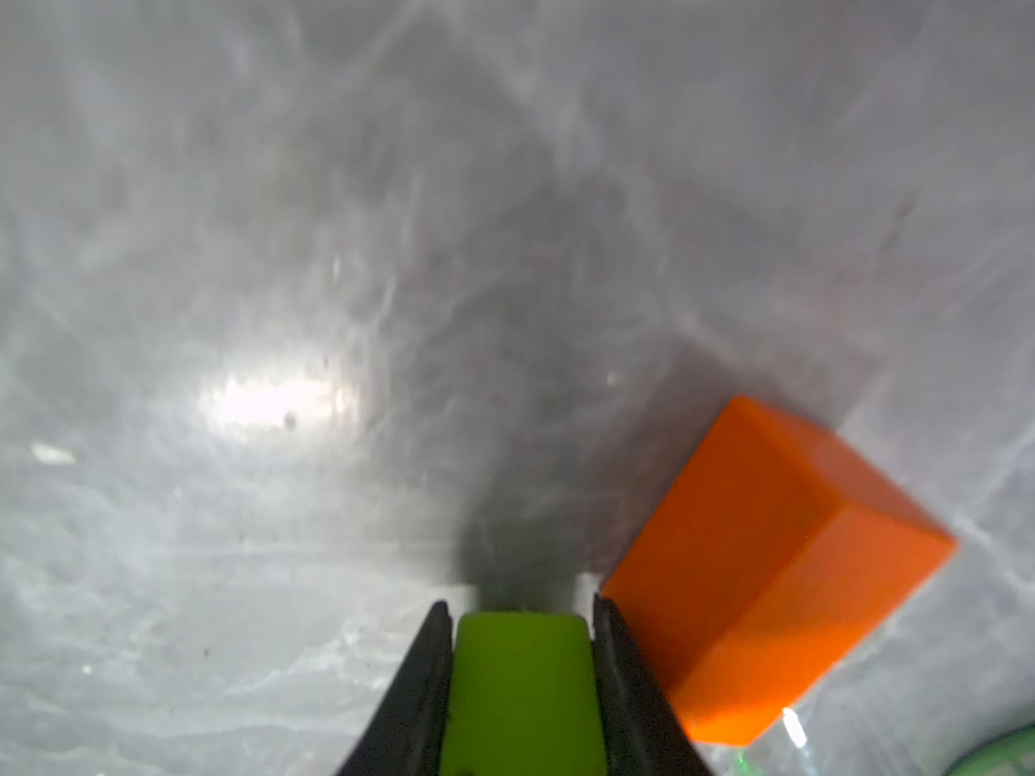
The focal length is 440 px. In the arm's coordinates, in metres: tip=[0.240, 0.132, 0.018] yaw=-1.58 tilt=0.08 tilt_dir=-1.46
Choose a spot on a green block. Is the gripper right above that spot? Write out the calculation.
Green block: at (523, 701)
Going straight down, the gripper lands at: (500, 579)
Gap right in the image ≈ 0.002 m
Gap up in the image ≈ 0.010 m, after correcting for the viewing angle (in raw pixels, the point is below the landing spot)
Image right, in the arm's axes = (cos(yaw), sin(yaw)) = (cos(-1.58), sin(-1.58)) = (-0.009, -1.000)
Image up, in the arm's axes = (-sin(yaw), cos(yaw)) = (1.000, -0.009)
Move = gap right * image right + gap up * image up = 0.002 * (-0.009, -1.000) + 0.010 * (1.000, -0.009) = (0.010, -0.002) m
Goal = tip + move = (0.240, 0.132) + (0.010, -0.002) = (0.250, 0.130) m
Length of the move = sqrt(0.010^2 + (-0.002)^2) = 0.010 m
Lined up (within 0.02 m)? 0.010 < 0.02, so yes
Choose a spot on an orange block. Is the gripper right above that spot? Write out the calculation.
Orange block: at (783, 551)
Going straight down, the gripper lands at: (500, 579)
Gap right in the image ≈ 0.042 m
Gap up in the image ≈ 0.036 m
Image right, in the arm's axes = (cos(yaw), sin(yaw)) = (cos(-1.58), sin(-1.58)) = (-0.009, -1.000)
Image up, in the arm's axes = (-sin(yaw), cos(yaw)) = (1.000, -0.009)
Move = gap right * image right + gap up * image up = 0.042 * (-0.009, -1.000) + 0.036 * (1.000, -0.009) = (0.036, -0.042) m
Goal = tip + move = (0.240, 0.132) + (0.036, -0.042) = (0.276, 0.090) m
Length of the move = sqrt(0.036^2 + (-0.042)^2) = 0.055 m
Lined up (within 0.02 m)? 0.055 >= 0.02, so no
